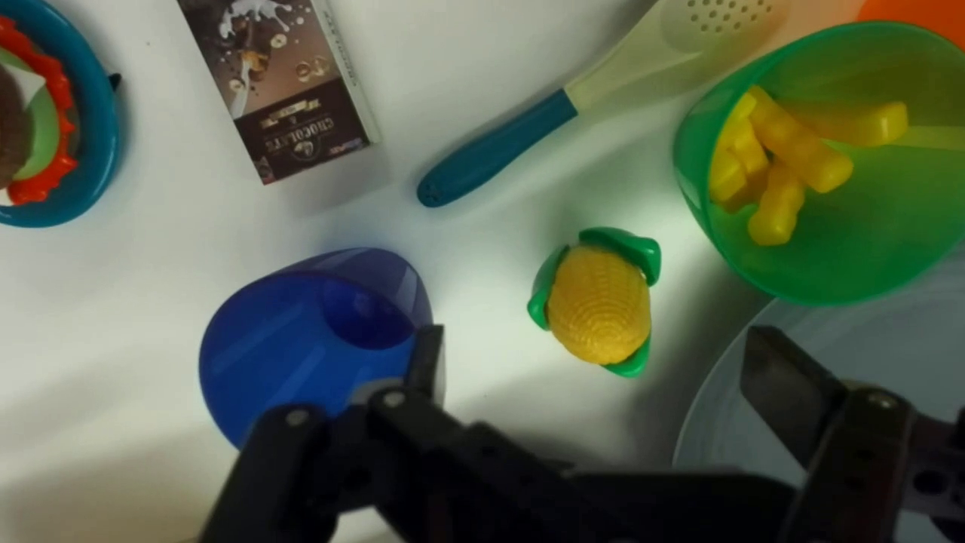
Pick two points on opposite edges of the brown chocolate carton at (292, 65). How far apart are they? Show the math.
Real size ~ 4.9 cm
Edge pixels: (221, 95), (338, 46)
Size in the image = sqrt((338 - 221)**2 + (95 - 46)**2) = 127 px
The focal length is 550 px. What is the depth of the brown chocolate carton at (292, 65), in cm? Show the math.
Depth = focal length * real size / size in the image = 550 * 4.9 / 127 = 21.2 cm
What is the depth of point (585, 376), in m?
0.26
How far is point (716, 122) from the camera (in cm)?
15.8
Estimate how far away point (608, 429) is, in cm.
27.1
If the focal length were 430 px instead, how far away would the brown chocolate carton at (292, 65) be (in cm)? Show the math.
Depth = focal length * real size / size in the image = 430 * 4.9 / 127 = 16.6 cm
